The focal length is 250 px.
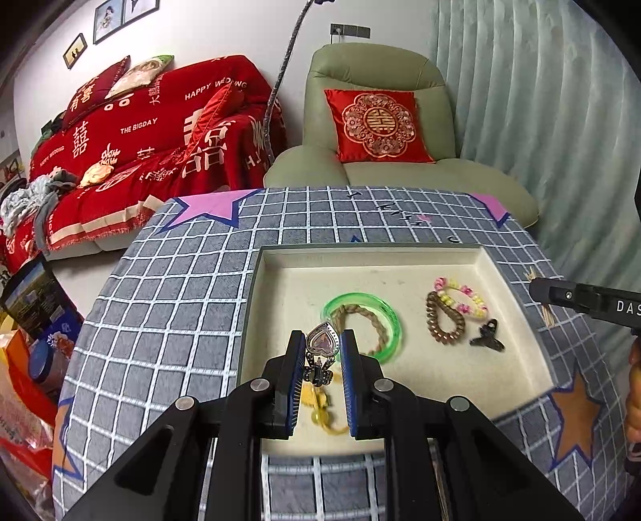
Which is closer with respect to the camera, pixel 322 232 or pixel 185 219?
pixel 322 232

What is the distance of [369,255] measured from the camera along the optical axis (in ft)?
0.94

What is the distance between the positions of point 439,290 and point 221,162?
2.579ft

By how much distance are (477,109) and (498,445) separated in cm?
139.8

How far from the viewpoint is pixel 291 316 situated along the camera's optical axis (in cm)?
24.4

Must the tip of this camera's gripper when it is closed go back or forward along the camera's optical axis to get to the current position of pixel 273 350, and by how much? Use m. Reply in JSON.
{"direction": "forward", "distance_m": 0.086}

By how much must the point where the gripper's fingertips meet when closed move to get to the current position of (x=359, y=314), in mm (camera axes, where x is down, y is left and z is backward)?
(6, -36, -114)

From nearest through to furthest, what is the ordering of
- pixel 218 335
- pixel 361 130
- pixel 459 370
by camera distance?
pixel 459 370, pixel 218 335, pixel 361 130

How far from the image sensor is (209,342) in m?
0.22

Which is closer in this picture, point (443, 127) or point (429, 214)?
point (429, 214)

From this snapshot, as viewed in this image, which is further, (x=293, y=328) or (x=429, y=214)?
(x=429, y=214)

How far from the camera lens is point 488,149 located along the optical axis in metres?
0.89

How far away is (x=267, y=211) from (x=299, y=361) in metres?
0.34

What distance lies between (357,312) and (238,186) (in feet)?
2.35

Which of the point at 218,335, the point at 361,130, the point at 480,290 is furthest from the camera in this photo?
the point at 361,130

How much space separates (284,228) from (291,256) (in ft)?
0.29

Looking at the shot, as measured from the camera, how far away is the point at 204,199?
0.43 metres

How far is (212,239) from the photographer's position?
34.1 centimetres

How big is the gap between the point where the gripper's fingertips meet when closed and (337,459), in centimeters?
10.7

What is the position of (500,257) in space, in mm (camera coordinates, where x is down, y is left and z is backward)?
(-28, -289, -327)

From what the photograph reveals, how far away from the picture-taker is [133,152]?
1054 millimetres

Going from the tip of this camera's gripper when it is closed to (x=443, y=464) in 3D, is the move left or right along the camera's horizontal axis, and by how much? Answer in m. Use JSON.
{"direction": "right", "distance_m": 0.034}

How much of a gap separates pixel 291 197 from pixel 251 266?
0.19m

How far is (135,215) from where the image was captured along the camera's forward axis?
0.79m

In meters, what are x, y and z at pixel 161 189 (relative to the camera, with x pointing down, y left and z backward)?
(-0.330, 0.633, -0.773)

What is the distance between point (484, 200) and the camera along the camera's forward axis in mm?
469

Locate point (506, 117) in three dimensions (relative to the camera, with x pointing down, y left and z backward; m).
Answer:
(-0.694, -0.808, -0.697)
